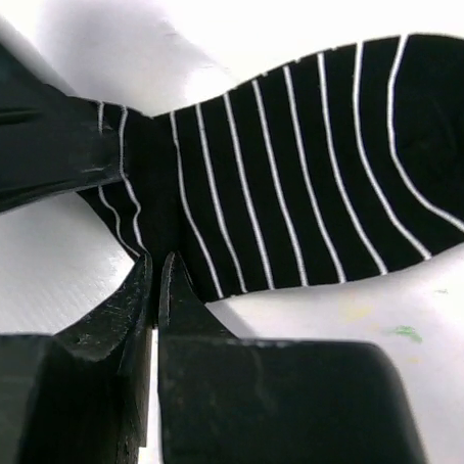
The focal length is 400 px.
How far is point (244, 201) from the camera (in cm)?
15.1
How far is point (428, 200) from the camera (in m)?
0.131
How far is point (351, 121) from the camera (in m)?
0.139
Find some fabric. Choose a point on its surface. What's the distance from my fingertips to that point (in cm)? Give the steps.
Where the fingertips would meet: pixel (160, 266), depth ≈ 14.9 cm
Fabric: pixel (340, 168), depth ≈ 14.0 cm
Forward = object depth − fingertip depth = 14.0 − 14.9 = -0.9 cm
Right of the fingertips ≈ 6.3 cm
Down from the fingertips ≈ -3.5 cm
Distance = √(forward² + right² + down²) = √((-0.9)² + 6.3² + (-3.5)²) = 7.3 cm
